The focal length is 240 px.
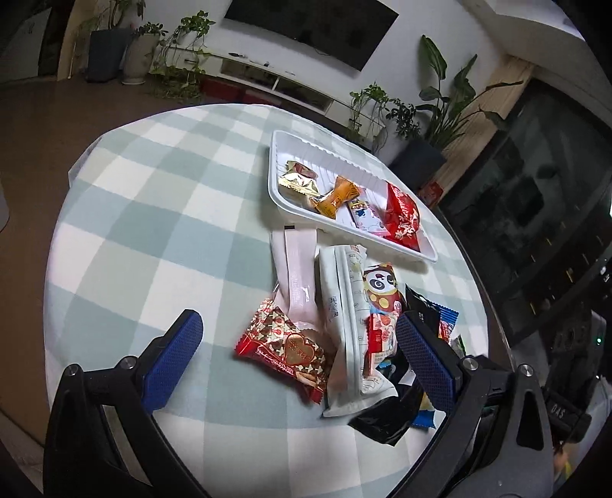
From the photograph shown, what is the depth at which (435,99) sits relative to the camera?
175.6 cm

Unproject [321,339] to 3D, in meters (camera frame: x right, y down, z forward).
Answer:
(0.017, 0.072, 0.169)

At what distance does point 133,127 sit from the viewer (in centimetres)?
24.0

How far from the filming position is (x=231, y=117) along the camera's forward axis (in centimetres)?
38.2

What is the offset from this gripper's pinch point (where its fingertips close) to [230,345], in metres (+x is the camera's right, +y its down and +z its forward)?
(-0.046, 0.033, 0.015)

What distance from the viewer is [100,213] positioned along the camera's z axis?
151 mm

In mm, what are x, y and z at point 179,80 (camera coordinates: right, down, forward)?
(-973, -1342, 1394)

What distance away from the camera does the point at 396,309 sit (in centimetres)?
19.4

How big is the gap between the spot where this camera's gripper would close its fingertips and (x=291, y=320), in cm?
4.7

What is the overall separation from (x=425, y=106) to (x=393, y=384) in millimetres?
2545

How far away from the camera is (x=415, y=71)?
64.27 inches

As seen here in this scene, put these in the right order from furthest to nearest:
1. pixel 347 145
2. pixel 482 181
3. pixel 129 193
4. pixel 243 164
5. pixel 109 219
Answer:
pixel 482 181
pixel 347 145
pixel 243 164
pixel 129 193
pixel 109 219

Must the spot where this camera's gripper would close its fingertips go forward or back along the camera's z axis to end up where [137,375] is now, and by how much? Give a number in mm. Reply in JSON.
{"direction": "back", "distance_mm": 74}

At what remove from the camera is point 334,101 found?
1683mm

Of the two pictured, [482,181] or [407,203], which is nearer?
[407,203]

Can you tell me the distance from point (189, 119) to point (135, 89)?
1846 mm

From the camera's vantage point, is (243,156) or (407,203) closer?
(243,156)

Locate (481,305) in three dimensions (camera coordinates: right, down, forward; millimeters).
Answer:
(370, 122, 361)

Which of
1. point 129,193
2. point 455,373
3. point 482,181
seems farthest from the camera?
point 482,181

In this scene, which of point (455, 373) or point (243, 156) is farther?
point (243, 156)

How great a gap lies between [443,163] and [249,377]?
256.4 cm

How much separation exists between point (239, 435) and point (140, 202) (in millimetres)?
205

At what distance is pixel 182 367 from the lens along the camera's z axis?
0.085 m

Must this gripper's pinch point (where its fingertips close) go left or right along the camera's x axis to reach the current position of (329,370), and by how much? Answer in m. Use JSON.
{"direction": "right", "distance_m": 0.023}

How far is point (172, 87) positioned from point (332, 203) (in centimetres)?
194.2

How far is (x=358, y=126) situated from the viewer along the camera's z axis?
1832 mm

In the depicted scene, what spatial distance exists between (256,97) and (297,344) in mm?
2106
